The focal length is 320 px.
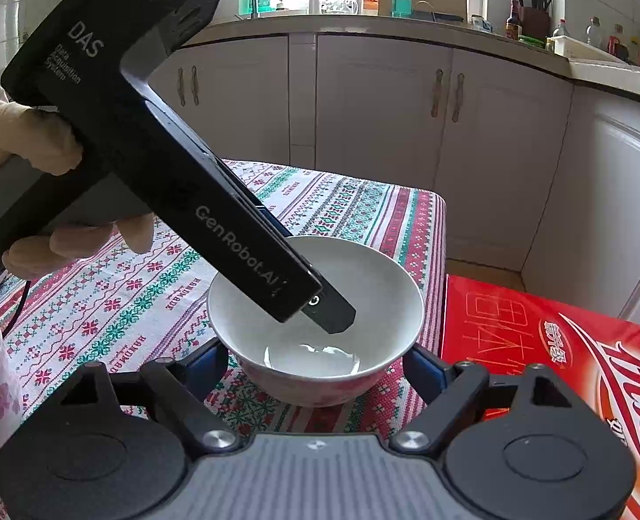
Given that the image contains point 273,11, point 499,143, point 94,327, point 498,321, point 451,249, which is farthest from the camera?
point 273,11

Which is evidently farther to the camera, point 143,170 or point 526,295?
point 526,295

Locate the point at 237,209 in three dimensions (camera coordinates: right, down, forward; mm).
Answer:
(-22, -14, 86)

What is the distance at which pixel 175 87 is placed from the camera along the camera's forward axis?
3.139 feet

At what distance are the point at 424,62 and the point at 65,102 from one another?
2.958ft

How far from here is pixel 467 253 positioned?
1.02 meters

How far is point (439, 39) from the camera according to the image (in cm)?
66.9

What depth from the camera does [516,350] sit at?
0.680 ft

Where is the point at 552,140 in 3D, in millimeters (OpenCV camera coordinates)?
(671, -349, 728)

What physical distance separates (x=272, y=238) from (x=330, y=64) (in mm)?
908

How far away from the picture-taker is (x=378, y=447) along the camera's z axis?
0.172ft

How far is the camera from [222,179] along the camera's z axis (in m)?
0.09

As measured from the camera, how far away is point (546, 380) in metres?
0.07

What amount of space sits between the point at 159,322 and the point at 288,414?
0.381 ft

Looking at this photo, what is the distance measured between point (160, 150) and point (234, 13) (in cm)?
159.2

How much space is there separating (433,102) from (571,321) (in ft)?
2.48

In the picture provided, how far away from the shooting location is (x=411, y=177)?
942 mm

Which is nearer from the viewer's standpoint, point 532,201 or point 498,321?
point 498,321

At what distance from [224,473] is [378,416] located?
0.14 meters

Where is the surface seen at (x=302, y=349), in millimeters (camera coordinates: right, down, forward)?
(-9, 48, 171)

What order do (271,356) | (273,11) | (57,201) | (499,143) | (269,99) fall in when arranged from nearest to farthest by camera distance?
(57,201) → (271,356) → (499,143) → (269,99) → (273,11)

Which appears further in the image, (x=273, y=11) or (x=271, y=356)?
(x=273, y=11)

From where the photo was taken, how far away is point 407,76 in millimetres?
777
